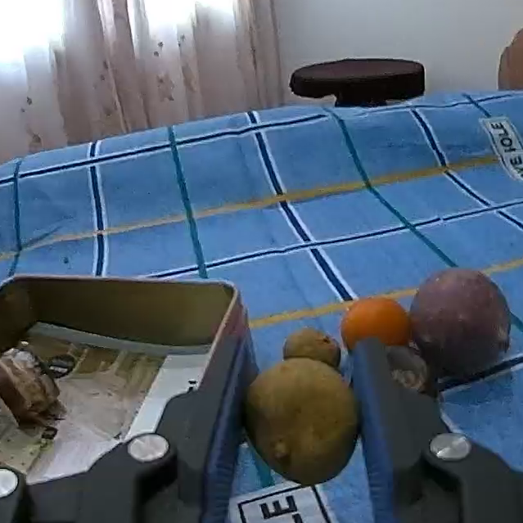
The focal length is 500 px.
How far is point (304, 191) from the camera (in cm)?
42.5
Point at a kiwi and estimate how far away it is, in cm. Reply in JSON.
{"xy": [303, 415], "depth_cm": 9.8}
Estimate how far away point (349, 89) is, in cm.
207.0
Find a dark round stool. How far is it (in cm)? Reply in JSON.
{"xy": [362, 82], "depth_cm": 204.2}
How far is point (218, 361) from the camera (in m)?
0.11
